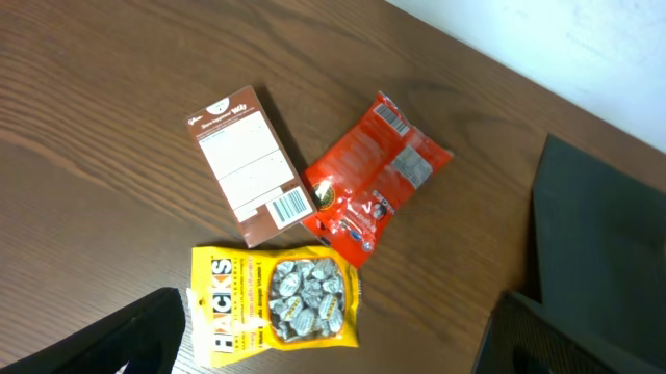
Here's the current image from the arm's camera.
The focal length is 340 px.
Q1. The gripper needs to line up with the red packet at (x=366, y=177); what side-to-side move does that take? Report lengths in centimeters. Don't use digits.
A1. right by three centimetres

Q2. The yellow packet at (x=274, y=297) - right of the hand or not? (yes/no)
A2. no

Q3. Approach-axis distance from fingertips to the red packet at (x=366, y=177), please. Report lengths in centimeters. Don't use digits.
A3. twenty-five centimetres

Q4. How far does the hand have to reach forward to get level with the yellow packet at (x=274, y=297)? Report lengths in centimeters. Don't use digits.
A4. eighteen centimetres

